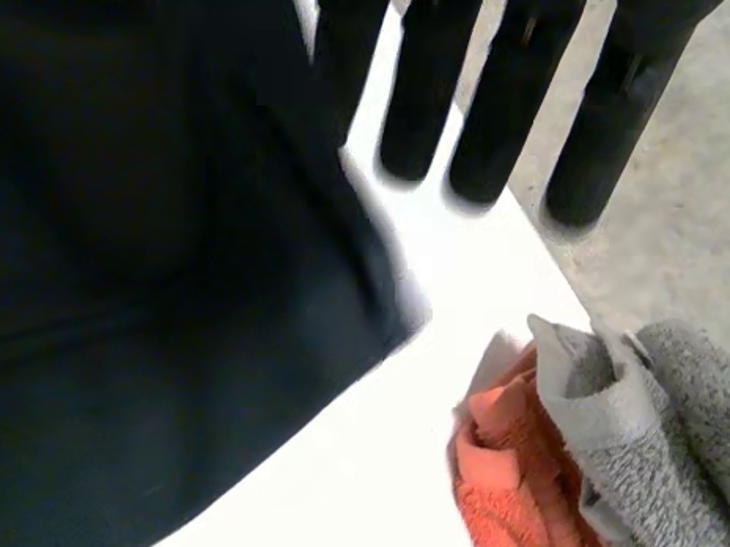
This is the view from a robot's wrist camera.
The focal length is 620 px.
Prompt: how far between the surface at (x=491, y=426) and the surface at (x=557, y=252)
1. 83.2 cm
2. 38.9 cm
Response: 2

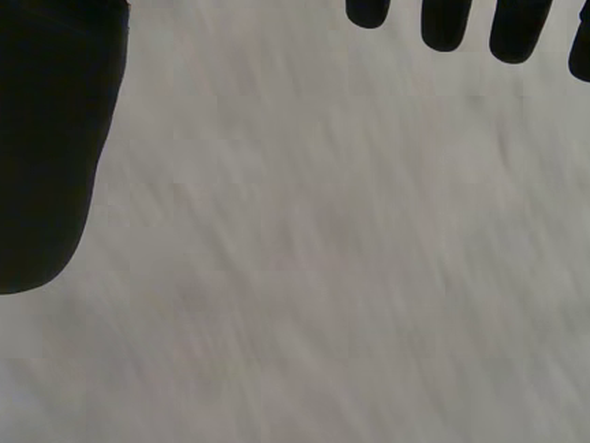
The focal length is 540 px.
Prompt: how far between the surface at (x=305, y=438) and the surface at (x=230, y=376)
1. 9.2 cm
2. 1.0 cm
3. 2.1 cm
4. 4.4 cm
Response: 1

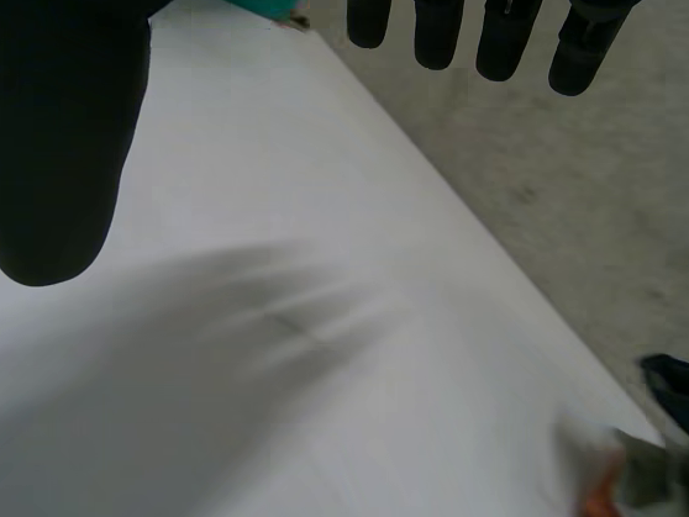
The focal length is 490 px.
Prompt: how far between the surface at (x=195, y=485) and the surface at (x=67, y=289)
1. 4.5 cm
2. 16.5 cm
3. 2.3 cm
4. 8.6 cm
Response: 4

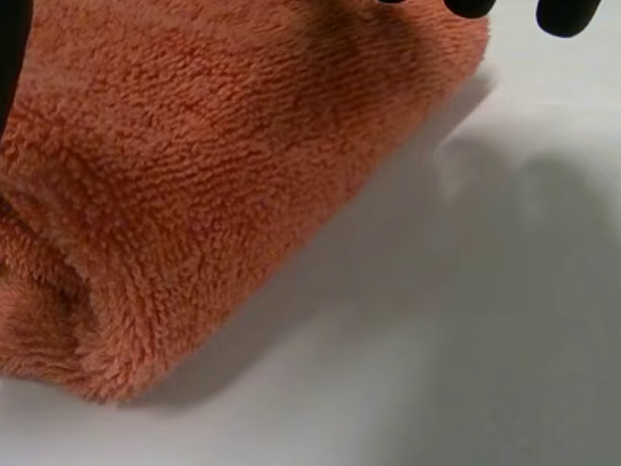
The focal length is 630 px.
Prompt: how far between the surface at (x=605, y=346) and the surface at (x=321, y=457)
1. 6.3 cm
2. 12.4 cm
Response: 1

